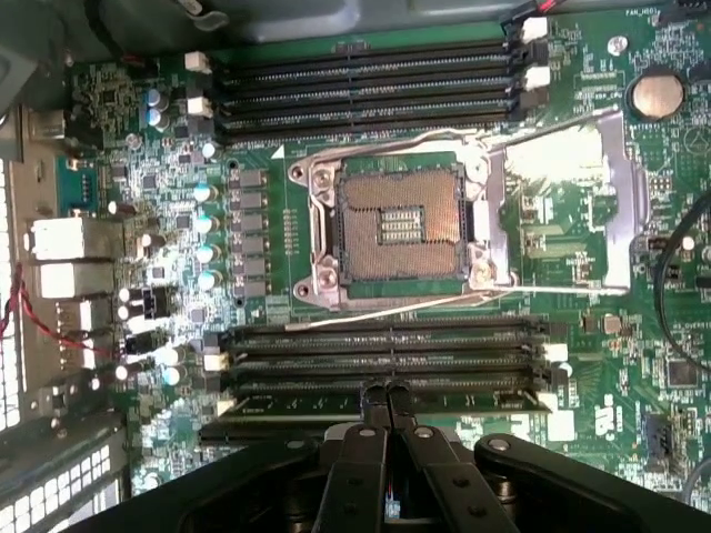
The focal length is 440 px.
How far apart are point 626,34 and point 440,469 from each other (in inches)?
8.02

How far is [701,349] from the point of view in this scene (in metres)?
0.19

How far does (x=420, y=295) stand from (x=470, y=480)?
0.12m

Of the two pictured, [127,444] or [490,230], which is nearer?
[490,230]

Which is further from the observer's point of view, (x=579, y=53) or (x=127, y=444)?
(x=127, y=444)

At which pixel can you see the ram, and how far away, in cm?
(342, 404), 19.8 cm

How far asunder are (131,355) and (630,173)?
0.23m

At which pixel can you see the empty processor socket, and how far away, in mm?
[399, 224], 201 mm

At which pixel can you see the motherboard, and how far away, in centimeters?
(123,168), 21.5 centimeters

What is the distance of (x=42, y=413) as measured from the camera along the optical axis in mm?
192

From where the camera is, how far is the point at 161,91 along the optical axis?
0.700 feet

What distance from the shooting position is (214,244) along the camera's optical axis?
211 millimetres

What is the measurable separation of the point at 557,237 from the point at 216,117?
0.16 metres

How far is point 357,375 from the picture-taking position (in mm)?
203

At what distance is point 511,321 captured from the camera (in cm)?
19.5

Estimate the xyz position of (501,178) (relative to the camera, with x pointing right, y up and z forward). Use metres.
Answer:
(0.061, 0.039, 0.182)

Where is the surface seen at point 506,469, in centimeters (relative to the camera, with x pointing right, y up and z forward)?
(3.3, -4.3, 9.5)

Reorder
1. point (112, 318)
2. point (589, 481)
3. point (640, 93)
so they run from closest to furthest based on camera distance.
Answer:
point (589, 481), point (640, 93), point (112, 318)

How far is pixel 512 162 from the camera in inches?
7.68

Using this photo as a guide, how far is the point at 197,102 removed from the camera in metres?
0.19
